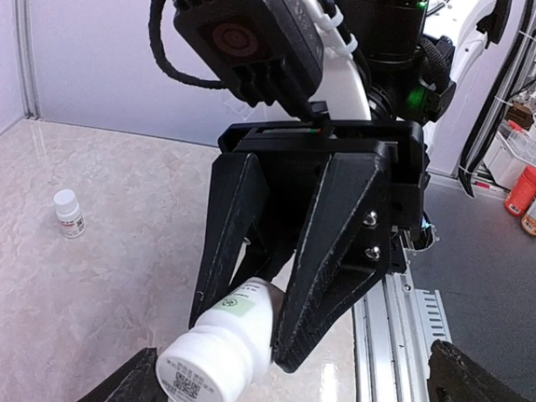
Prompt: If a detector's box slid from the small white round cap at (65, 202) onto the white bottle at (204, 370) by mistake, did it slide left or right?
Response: right

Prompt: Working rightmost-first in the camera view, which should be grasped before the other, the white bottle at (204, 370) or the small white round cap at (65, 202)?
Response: the white bottle

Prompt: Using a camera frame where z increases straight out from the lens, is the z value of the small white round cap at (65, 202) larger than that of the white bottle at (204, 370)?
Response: yes

